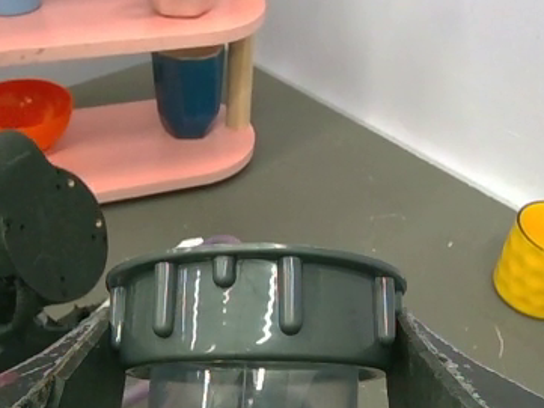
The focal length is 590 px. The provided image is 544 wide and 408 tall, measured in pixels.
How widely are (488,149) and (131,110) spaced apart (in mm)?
459

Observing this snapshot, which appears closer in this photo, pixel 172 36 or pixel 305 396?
pixel 305 396

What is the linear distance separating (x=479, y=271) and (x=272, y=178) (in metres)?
0.266

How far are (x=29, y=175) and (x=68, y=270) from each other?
0.040 meters

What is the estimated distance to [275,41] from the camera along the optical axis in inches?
38.12

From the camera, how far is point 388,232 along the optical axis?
666 mm

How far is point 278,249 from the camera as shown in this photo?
0.365 feet

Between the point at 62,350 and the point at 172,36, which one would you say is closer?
the point at 62,350

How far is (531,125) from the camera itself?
0.700m

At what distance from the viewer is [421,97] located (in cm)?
80.0

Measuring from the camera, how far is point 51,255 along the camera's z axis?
226mm

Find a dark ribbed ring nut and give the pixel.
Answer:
[252, 310]

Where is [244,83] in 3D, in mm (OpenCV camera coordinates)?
(-32, -143, 716)

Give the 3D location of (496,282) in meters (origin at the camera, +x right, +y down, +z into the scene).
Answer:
(0.231, 0.081, 0.601)

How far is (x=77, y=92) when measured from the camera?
85.1cm

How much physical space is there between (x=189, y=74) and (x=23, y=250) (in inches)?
18.55

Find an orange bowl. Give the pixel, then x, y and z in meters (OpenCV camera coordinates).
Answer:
(20,113), at (-0.285, -0.102, 0.675)

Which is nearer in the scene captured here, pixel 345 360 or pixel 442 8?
pixel 345 360

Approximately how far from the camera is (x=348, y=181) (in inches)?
29.01
